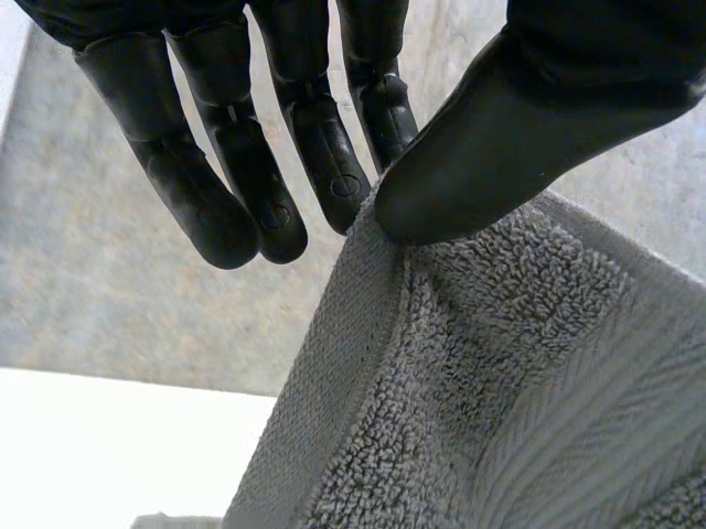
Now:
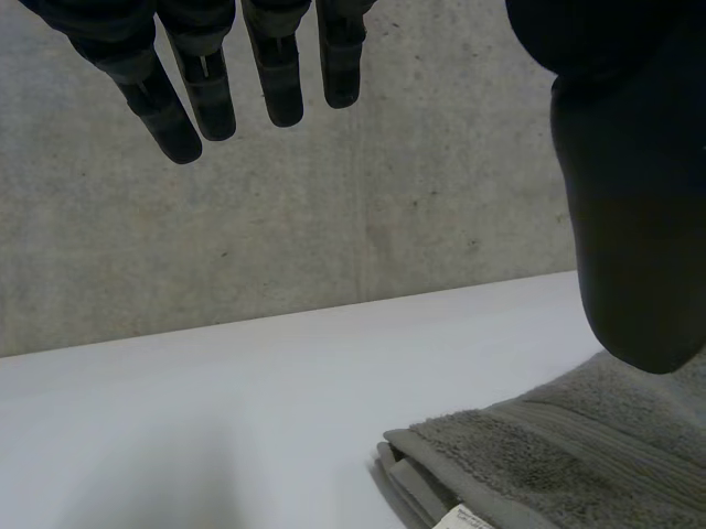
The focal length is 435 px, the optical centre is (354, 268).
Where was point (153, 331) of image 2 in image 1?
[161, 381]
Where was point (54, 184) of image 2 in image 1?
[127, 231]
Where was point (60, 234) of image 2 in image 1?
[115, 273]
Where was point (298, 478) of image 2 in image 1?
out of view
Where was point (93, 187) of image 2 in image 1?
[157, 242]
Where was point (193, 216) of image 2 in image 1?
[232, 288]
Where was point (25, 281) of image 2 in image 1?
[69, 306]
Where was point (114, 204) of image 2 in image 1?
[169, 260]
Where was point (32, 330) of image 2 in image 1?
[56, 350]
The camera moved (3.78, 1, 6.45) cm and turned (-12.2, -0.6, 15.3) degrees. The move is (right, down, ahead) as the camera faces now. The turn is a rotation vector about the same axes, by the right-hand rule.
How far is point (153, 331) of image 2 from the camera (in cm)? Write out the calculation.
Match in image 1: (161, 381)
Lens distortion: small
Without the rotation = (161, 381) rotated by (12.2, 0.6, -15.3) degrees = (197, 330)
Shift in x = 197 - 153 = 44 px
Pixels from centre = 197 - 354 = -157 px
Depth = (focal length * move right - pixels from centre * move ahead) / shift = (435 * 3.78 - (-157) * 6.45) / 44 = (1644.3 - (-1012.65)) / 44 = 2656.95 / 44 = 60.4 cm
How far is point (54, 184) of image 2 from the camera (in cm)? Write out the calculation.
Match in image 1: (127, 231)
Lens distortion: small
Without the rotation = (127, 231) rotated by (12.2, 0.6, -15.3) degrees = (113, 200)
Shift in x = 113 - 54 = 59 px
Pixels from centre = 113 - 354 = -241 px
Depth = (focal length * move right - pixels from centre * move ahead) / shift = (435 * 3.78 - (-241) * 6.45) / 59 = (1644.3 - (-1554.45)) / 59 = 3198.75 / 59 = 54.2 cm
